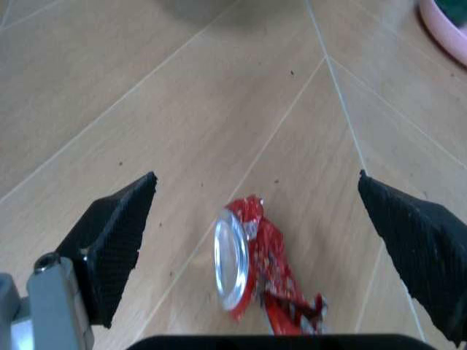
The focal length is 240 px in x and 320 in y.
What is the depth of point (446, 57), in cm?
39.4
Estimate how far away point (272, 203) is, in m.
0.236
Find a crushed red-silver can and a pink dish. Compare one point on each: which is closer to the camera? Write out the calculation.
Crushed red-silver can: at (252, 267), depth: about 16.7 cm
Pink dish: at (451, 36), depth: about 37.6 cm
Depths: 16.7 < 37.6
Answer: crushed red-silver can
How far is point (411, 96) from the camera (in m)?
0.339
